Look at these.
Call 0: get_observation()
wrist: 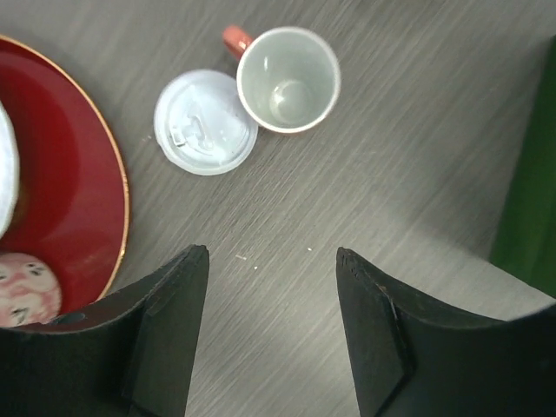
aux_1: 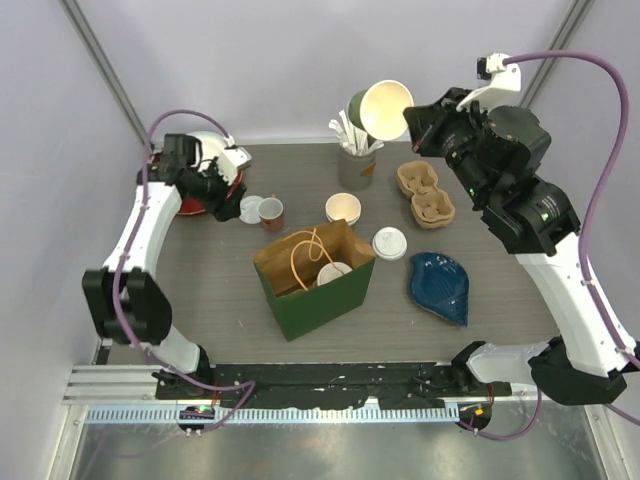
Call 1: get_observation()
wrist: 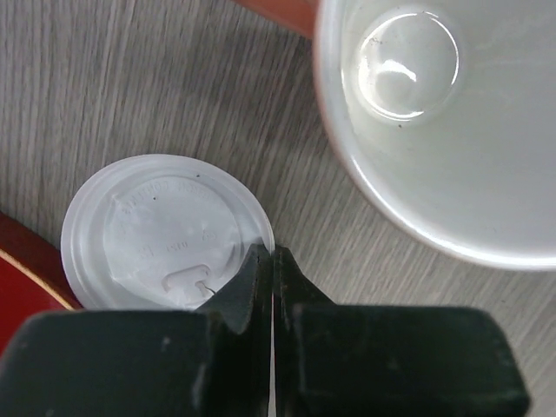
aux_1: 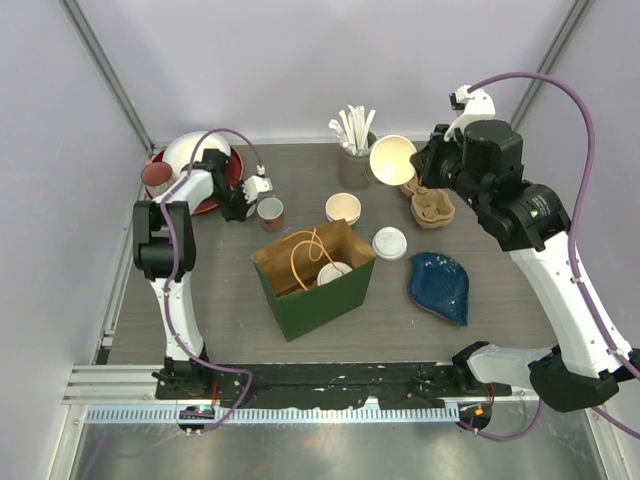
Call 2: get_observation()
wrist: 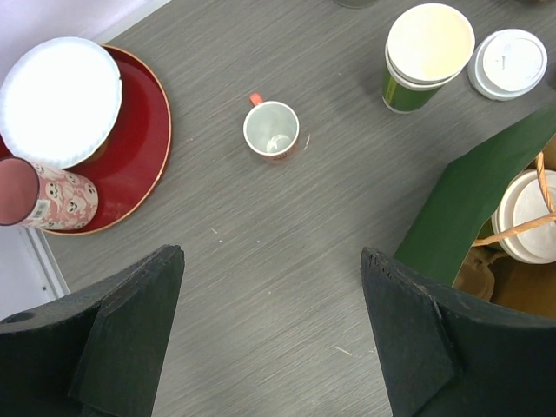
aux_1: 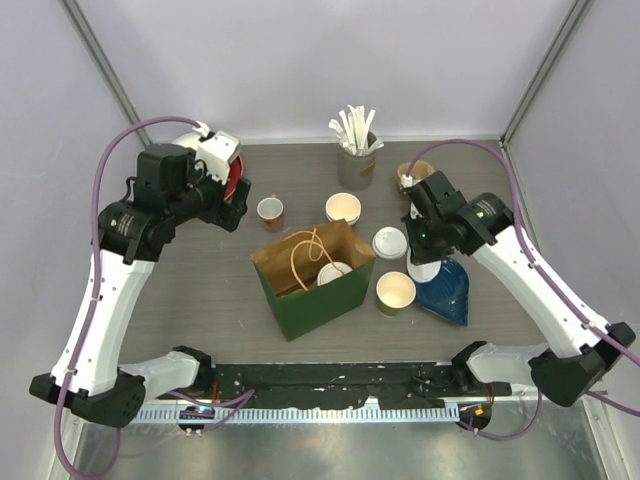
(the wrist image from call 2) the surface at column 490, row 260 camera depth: 0.401 metres.
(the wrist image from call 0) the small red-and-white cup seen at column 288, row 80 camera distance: 0.303 metres.
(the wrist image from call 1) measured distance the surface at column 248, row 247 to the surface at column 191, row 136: 0.053 metres.
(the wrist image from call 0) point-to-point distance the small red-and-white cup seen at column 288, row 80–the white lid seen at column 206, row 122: 0.083 metres.
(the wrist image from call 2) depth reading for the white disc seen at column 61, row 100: 0.530 metres.
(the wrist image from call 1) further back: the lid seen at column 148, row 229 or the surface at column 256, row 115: The lid seen at column 148, row 229.
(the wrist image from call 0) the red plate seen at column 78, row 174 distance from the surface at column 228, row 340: 0.221 metres.
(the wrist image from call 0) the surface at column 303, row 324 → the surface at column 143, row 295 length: 0.276 metres.
